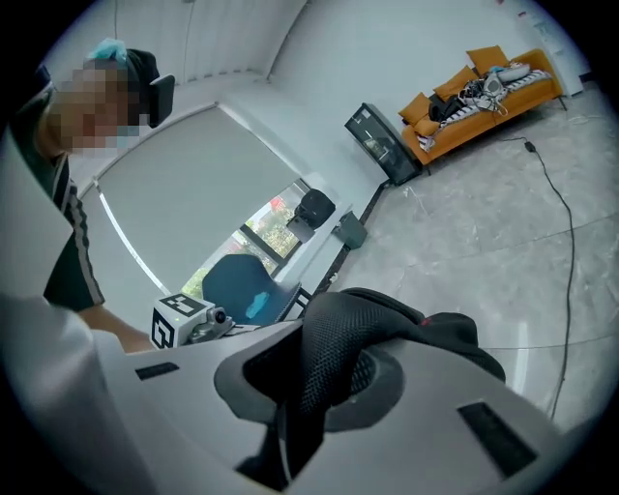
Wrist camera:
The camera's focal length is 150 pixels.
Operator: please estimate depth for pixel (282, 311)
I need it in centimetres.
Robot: About 62.8 cm from the camera.
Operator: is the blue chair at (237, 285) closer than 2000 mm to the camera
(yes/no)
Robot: Yes.
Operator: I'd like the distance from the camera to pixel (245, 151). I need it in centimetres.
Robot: Looks like 156.5 cm.
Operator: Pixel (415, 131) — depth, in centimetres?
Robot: I'd estimate 119.1 cm.
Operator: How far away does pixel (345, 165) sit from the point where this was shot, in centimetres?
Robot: Pixel (345, 165) sits about 206.6 cm away.
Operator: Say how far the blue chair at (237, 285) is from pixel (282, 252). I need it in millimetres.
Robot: Straight line: 782 mm.
